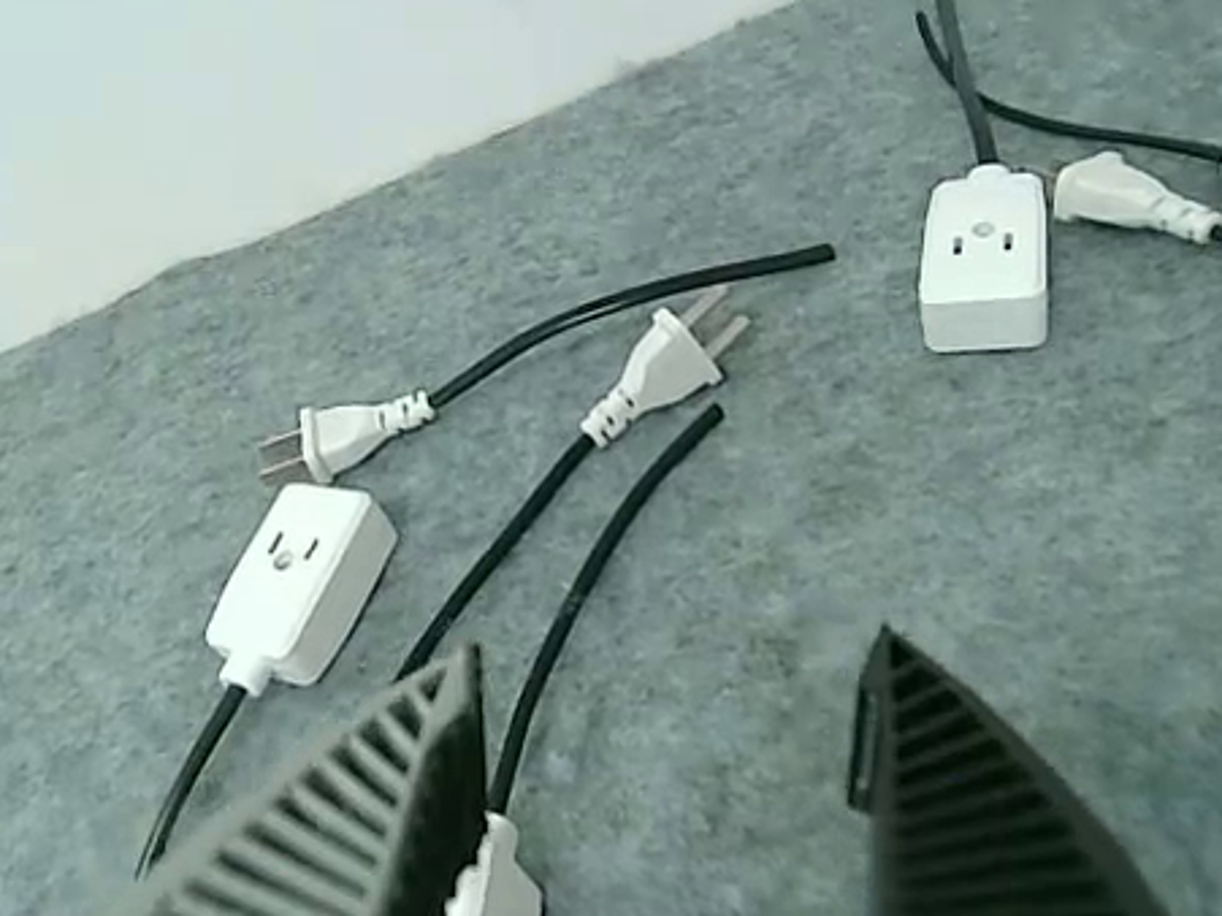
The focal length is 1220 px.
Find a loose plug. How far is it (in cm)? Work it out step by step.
Position in the image: (659, 356)
Edges: (644, 337), (680, 401)
Size in pixels = √((680 − 644)² + (401 − 337)²) = 73 px
Real size ≈ 2.0 cm
Distance = focal length × real size / size in pixels = 1220 × 2.0 / 73 = 33.4 cm
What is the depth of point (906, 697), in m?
0.11
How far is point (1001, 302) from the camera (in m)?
0.30
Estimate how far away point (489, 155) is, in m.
0.46
